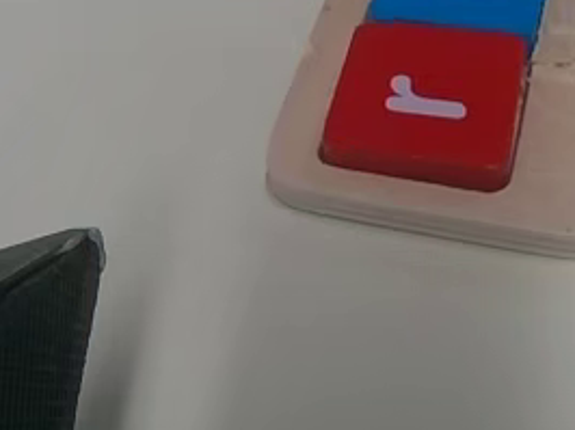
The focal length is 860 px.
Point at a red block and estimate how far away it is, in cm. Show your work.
Position in the image: (426, 98)
Opposite edges: (338, 88), (519, 116)
Size in the image = √((519 - 338)² + (116 - 88)²) = 183 px
Real size ≈ 3.0 cm
Distance from the camera = focal length · real size / size in the image = 860 · 3.0 / 183 = 14.1 cm
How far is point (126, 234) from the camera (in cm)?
14.5
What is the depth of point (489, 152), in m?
0.134
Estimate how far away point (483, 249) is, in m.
0.136
